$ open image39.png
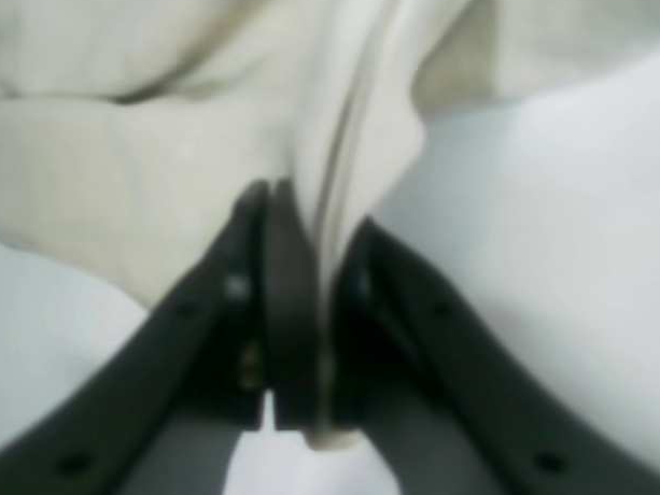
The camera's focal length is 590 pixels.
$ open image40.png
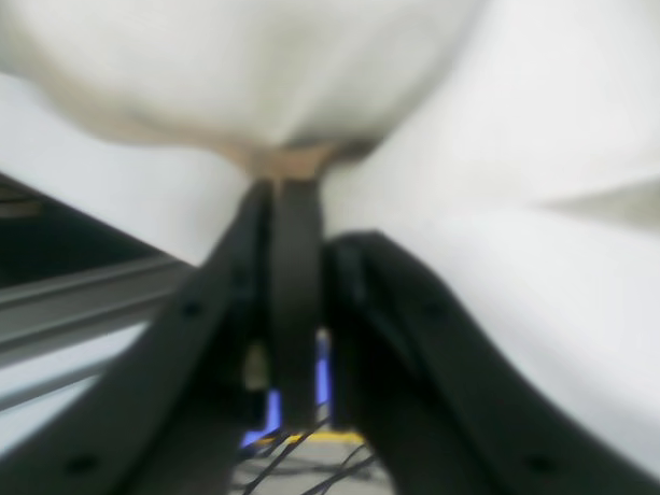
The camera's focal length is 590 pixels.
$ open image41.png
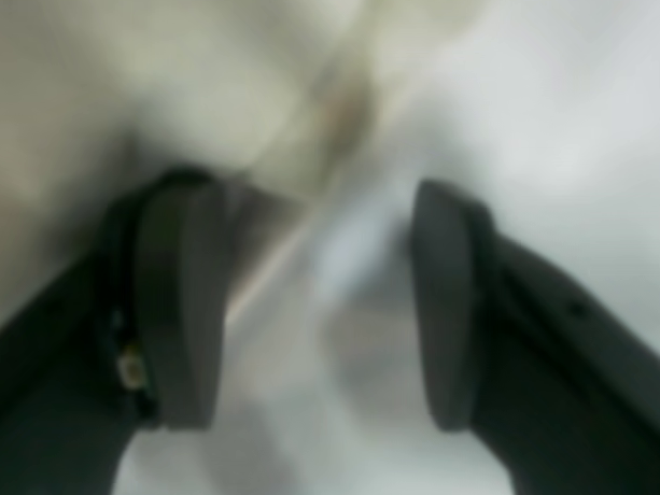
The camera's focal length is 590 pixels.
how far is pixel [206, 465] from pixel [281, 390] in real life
~2.6 centimeters.
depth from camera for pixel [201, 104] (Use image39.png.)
~16.7 centimeters.
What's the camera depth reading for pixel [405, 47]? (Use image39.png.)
~12.2 centimeters.
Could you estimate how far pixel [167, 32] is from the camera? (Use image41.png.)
~13.3 centimeters.
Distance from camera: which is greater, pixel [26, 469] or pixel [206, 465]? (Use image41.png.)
Pixel [206, 465].
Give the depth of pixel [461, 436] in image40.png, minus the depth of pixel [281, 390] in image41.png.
-7.3 centimeters.
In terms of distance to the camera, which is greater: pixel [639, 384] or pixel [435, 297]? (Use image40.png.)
Pixel [639, 384].
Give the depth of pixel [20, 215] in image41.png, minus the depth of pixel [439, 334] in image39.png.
6.3 centimeters.
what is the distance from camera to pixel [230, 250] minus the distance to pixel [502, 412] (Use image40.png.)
~3.1 centimeters.
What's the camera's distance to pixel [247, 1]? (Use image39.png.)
~15.8 centimeters.
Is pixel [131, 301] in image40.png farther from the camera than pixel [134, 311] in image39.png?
Yes.
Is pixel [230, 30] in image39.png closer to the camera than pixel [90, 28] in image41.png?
No.
